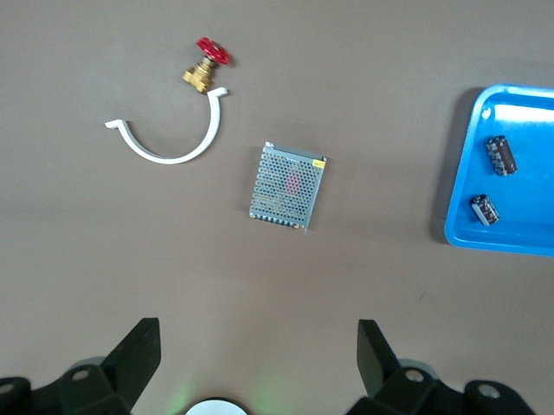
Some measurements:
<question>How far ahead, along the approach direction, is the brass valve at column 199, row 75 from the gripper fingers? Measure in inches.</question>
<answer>Roughly 14.4 inches</answer>
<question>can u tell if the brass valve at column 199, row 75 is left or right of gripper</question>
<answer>Left</answer>
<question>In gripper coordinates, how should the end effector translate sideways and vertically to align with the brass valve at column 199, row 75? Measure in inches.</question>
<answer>Left by 4.4 inches, up by 9.3 inches</answer>
